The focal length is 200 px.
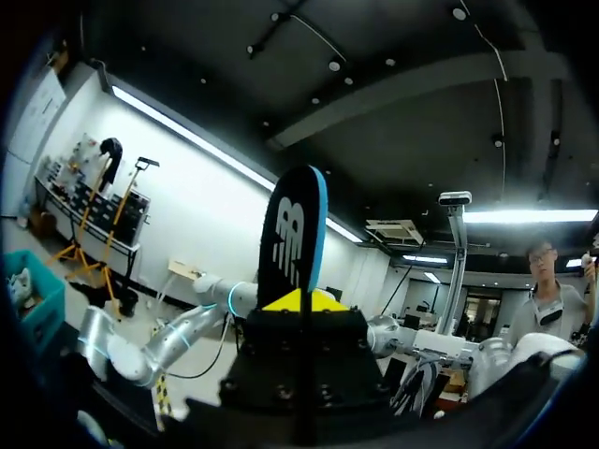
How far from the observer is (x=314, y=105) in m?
2.209

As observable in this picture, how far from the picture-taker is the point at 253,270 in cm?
334.3

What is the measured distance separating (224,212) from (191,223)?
1.924 ft

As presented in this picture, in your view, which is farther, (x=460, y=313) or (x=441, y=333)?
(x=460, y=313)

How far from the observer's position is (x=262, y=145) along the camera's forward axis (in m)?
3.162

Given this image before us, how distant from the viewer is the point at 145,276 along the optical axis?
2.222m

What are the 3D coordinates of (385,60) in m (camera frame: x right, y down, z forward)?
(0.803, -1.580, 1.334)

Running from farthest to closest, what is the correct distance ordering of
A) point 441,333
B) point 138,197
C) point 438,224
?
point 438,224 > point 138,197 > point 441,333

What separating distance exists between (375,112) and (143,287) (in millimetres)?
4226

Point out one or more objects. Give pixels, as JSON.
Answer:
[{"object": "insole", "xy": [292, 235]}]

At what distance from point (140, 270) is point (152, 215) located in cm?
88.5

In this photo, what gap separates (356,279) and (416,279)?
3.069 meters

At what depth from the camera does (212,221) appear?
296.5cm

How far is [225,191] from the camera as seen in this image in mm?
3112

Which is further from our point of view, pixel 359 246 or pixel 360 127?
pixel 359 246

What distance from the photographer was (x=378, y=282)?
5063 millimetres

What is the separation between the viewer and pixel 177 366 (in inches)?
47.23

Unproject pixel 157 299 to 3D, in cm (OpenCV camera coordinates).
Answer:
(-229.9, 125.2, 228.7)
